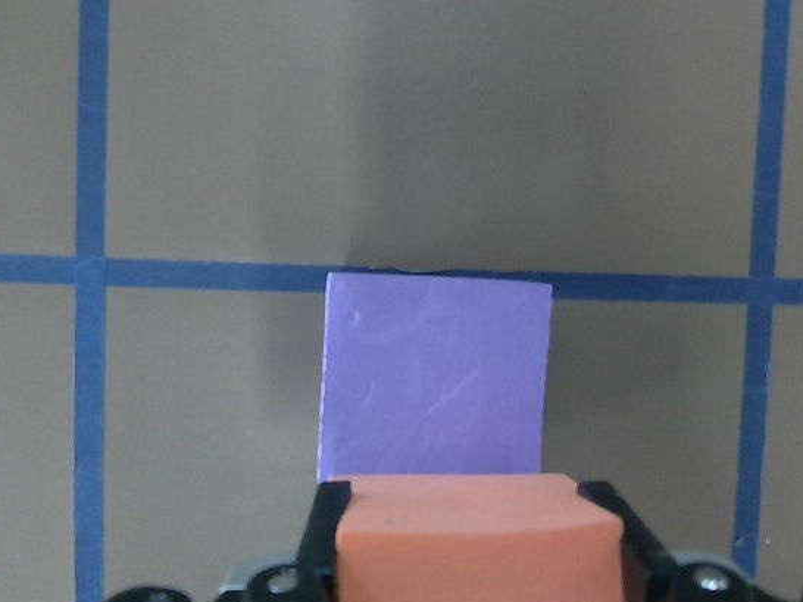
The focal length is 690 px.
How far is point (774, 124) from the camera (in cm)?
25.0
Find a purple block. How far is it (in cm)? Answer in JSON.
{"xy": [439, 376], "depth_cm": 18.7}
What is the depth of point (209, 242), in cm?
24.1
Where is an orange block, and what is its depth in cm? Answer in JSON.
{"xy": [483, 589], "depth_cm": 12.1}
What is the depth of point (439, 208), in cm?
24.5
